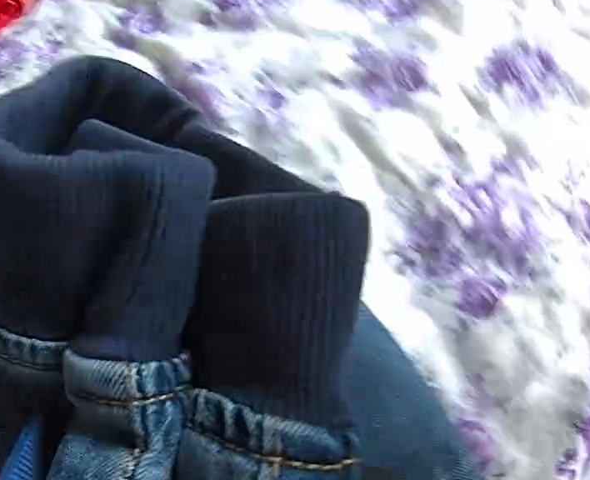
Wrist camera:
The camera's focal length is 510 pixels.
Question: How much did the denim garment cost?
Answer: Can't tell from the photo.

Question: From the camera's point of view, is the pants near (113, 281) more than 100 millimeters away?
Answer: no

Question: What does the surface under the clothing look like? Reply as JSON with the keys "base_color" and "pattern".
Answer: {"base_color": "white", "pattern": "purple flowers"}

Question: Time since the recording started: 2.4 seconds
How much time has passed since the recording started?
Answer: 2.4 seconds have passed since the recording started.

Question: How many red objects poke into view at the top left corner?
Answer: One red object is partly visible there.

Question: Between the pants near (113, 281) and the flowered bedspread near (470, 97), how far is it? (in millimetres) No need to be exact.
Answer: 211

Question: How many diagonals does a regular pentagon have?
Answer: Five diagonals

